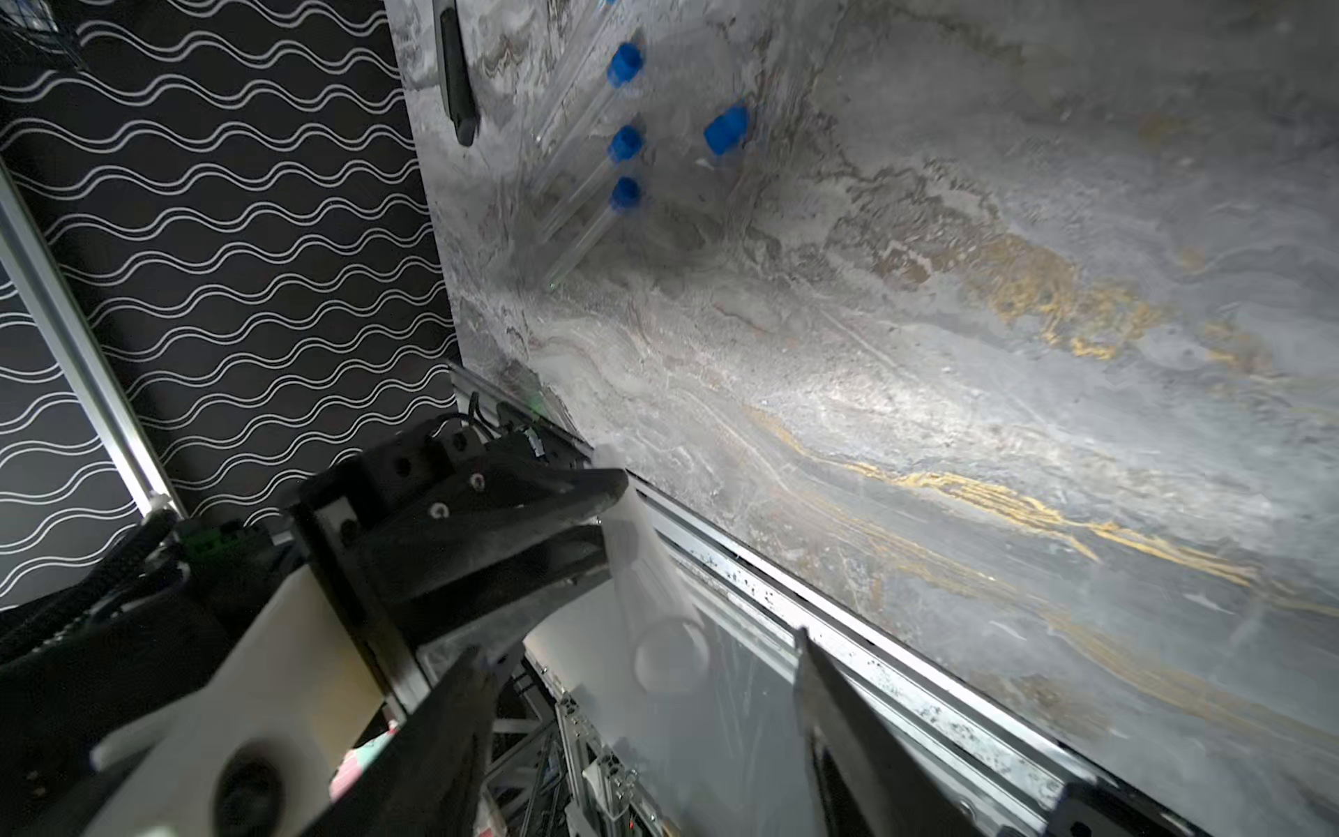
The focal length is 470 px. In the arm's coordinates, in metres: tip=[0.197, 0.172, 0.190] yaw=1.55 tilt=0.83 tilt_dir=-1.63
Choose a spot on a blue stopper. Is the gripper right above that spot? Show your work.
Blue stopper: pixel (727, 129)
Where the gripper would land: (961, 405)
Error right in the picture ~ -0.134 m
Error up in the picture ~ 0.106 m
Picture right, in the arm's axes = (cos(yaw), sin(yaw)) = (cos(1.55), sin(1.55)) = (0.021, 1.000)
Picture up, in the arm's axes = (-sin(yaw), cos(yaw)) = (-1.000, 0.021)
Move = error right * picture right + error up * picture up = -0.134 * (0.021, 1.000) + 0.106 * (-1.000, 0.021) = (-0.109, -0.132) m
Goal = tip + move = (0.197, 0.172) + (-0.109, -0.132) = (0.088, 0.040) m
Distance to move = sqrt((-0.109)**2 + (-0.132)**2) = 0.171 m
Lined up (within 0.02 m)? 0.171 >= 0.02, so no
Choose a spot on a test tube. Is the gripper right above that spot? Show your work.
Test tube: pixel (625, 146)
Where the gripper would land: (961, 405)
Error right in the picture ~ -0.221 m
Error up in the picture ~ 0.102 m
Picture right, in the arm's axes = (cos(yaw), sin(yaw)) = (cos(1.55), sin(1.55)) = (0.021, 1.000)
Picture up, in the arm's axes = (-sin(yaw), cos(yaw)) = (-1.000, 0.021)
Move = error right * picture right + error up * picture up = -0.221 * (0.021, 1.000) + 0.102 * (-1.000, 0.021) = (-0.107, -0.219) m
Goal = tip + move = (0.197, 0.172) + (-0.107, -0.219) = (0.090, -0.047) m
Distance to move = sqrt((-0.107)**2 + (-0.219)**2) = 0.244 m
Lined up (within 0.02 m)? 0.244 >= 0.02, so no
